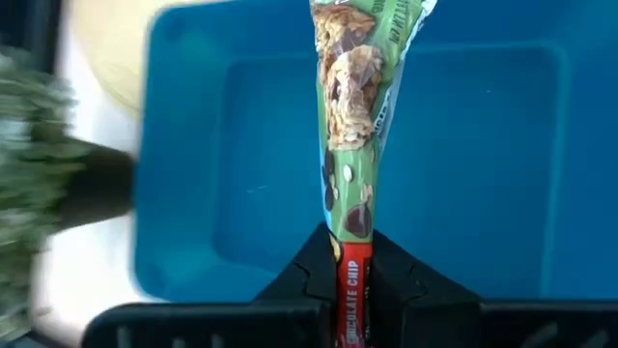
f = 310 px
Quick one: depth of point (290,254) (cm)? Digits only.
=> 23.1
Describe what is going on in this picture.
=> A black gripper is holding a wrapped chocolate chip snack bar over an empty-looking blue tray. The wrapper is mostly green with a red section near the gripper. To the left there is a blurry leafy plant in a dark pot on a white surface.
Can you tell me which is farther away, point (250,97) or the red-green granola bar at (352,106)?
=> point (250,97)
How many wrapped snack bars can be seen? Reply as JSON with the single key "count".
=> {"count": 1}
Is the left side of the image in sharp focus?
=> No, the left side is quite blurry.
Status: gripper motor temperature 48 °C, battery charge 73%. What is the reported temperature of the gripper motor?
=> The gripper motor temperature is reported as 48 °C.
